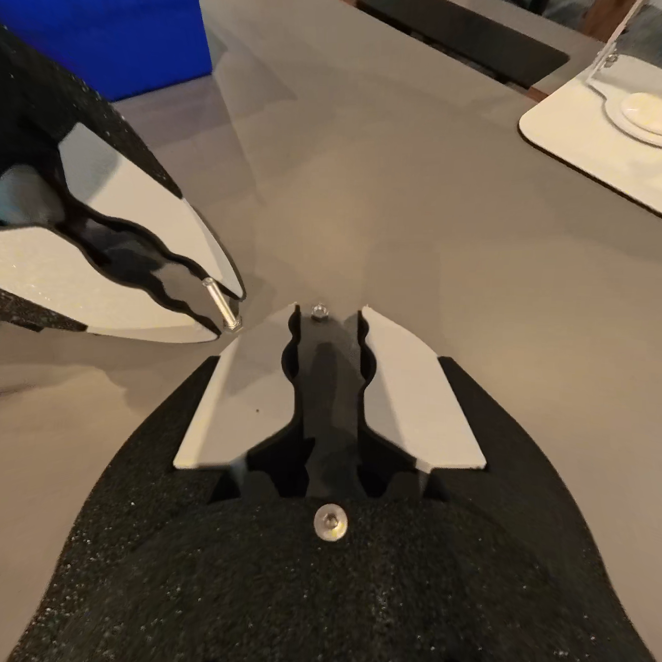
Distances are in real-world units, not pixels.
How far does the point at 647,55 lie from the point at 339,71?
9.433 ft

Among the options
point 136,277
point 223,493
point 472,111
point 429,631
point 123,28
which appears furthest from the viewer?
point 472,111

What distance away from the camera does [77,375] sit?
0.149 metres

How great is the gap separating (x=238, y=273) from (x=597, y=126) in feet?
1.148

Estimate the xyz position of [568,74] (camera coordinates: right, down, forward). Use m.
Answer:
(0.256, -0.277, 0.300)

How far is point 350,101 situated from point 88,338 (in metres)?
0.293

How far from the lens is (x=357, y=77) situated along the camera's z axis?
0.282m

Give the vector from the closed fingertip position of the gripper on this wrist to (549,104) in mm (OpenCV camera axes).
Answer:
(210, -208, 125)

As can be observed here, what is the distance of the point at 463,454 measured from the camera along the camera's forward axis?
64 mm

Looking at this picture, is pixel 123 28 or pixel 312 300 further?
pixel 123 28

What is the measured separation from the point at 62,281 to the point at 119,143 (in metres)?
0.061

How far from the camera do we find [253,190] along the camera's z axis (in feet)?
0.694

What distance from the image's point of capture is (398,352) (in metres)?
0.095

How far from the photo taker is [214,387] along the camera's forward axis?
0.081m

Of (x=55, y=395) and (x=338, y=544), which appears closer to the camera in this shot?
(x=338, y=544)

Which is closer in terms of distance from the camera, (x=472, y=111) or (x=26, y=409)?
(x=26, y=409)

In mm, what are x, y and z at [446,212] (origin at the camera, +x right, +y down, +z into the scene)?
(88, -90, 211)

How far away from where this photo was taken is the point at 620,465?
0.142m

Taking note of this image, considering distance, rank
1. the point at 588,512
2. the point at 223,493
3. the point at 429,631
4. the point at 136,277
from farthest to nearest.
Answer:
the point at 136,277 → the point at 588,512 → the point at 223,493 → the point at 429,631

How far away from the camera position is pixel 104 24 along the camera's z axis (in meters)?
0.207

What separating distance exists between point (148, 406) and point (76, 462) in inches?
1.48

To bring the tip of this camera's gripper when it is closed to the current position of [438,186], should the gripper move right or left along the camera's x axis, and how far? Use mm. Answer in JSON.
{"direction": "right", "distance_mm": 86}

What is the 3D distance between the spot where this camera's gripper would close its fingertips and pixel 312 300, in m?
0.035

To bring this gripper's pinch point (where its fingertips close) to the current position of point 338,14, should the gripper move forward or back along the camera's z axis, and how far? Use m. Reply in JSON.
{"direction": "forward", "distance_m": 0.194}

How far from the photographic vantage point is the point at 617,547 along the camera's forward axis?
0.127m

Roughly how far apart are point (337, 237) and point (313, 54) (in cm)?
25.0

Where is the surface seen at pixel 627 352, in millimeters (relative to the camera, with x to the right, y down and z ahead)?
(180, 13, 169)
